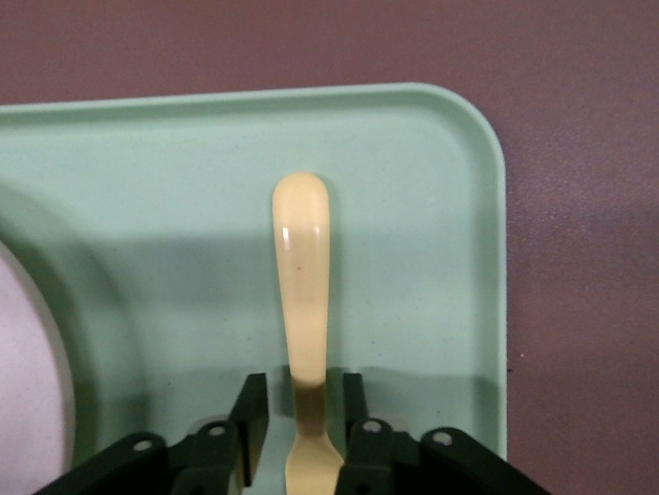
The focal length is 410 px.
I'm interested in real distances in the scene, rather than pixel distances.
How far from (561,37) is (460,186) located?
6.8 cm

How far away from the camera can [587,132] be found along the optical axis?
0.499ft

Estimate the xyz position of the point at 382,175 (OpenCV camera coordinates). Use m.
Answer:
(0.020, -0.027, 0.156)

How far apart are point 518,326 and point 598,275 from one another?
0.118 ft

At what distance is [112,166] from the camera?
0.165 m

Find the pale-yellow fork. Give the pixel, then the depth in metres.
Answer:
(304, 301), 0.149 metres

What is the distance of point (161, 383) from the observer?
6.53 inches

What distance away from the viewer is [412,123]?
154 mm

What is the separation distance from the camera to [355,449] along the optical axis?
0.351 ft

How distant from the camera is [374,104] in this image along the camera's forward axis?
154mm

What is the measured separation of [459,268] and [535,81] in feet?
0.253

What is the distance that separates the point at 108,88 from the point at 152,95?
0.019m

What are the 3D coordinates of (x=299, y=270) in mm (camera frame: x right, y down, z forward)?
(-11, 8, 148)

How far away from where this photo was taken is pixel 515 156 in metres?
0.155

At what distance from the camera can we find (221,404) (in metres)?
0.164
